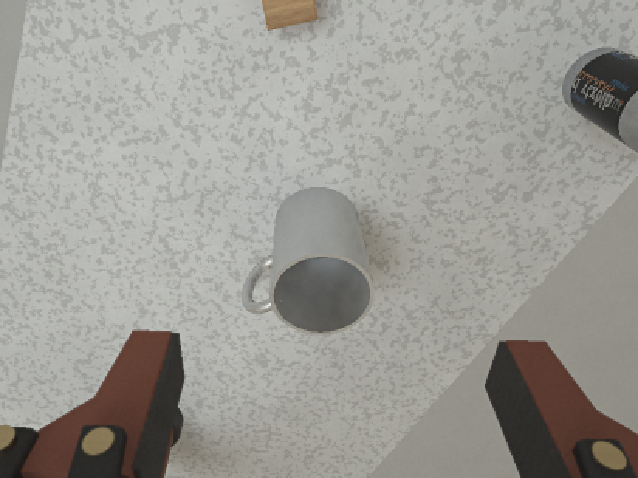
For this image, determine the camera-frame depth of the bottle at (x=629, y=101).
Roughly 32.4 cm from the viewpoint.
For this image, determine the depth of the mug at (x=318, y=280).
Roughly 44.8 cm from the viewpoint.
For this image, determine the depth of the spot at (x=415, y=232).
Roughly 46.9 cm from the viewpoint.
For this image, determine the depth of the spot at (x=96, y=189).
Roughly 43.1 cm from the viewpoint.
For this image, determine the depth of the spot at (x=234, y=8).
Roughly 35.6 cm from the viewpoint.
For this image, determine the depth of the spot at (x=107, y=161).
Roughly 41.7 cm from the viewpoint.
